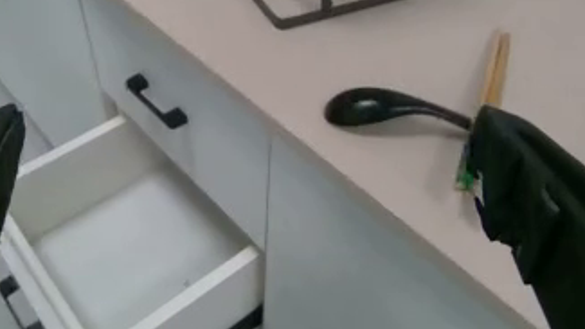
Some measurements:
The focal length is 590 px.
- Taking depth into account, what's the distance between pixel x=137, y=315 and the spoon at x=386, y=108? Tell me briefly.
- ~514 millimeters
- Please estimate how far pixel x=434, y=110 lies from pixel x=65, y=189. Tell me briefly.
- Around 599 millimeters, point to point.
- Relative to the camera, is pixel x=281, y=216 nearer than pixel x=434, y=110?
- no
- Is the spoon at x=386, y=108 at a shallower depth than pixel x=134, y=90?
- yes
